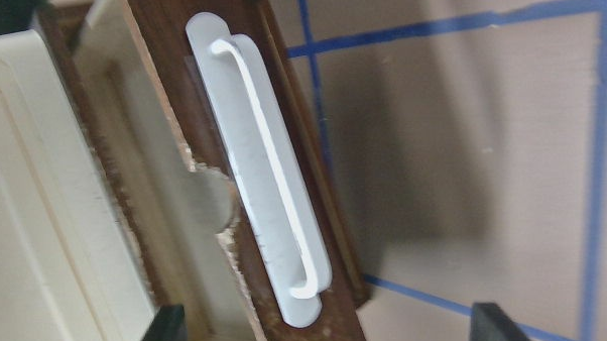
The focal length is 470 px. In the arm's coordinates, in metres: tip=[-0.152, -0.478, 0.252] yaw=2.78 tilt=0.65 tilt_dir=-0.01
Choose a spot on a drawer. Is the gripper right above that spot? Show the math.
Drawer: at (133, 80)
Going straight down, the gripper lands at: (503, 138)
Offset right in the image ≈ -0.251 m
Offset up in the image ≈ 0.034 m
Image right, in the arm's axes = (cos(yaw), sin(yaw)) = (cos(2.78), sin(2.78)) = (-0.935, 0.354)
Image up, in the arm's axes = (-sin(yaw), cos(yaw)) = (-0.354, -0.935)
Move = offset right · image right + offset up · image up = -0.251 · (-0.935, 0.354) + 0.034 · (-0.354, -0.935) = (0.223, -0.121) m
Target = tip + move = (-0.152, -0.478) + (0.223, -0.121) = (0.071, -0.599) m
Length of the move = √(0.223² + (-0.121)²) = 0.254 m
Lined up (within 0.02 m)? 0.254 ≥ 0.02, so no
